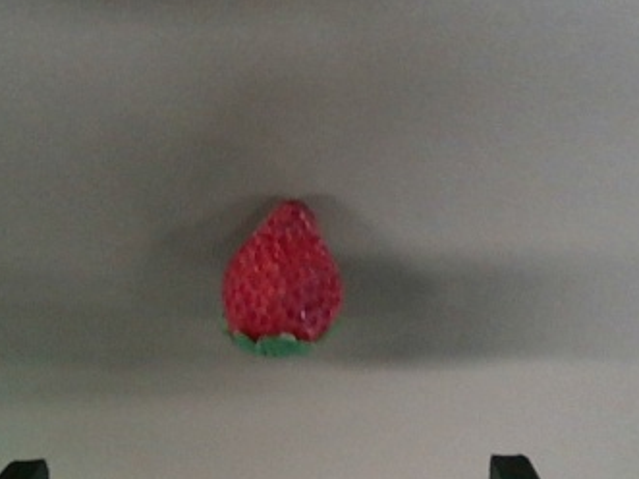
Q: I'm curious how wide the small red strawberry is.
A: About 0.031m, judging by the image.
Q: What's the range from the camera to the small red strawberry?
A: Maybe 0.171m.
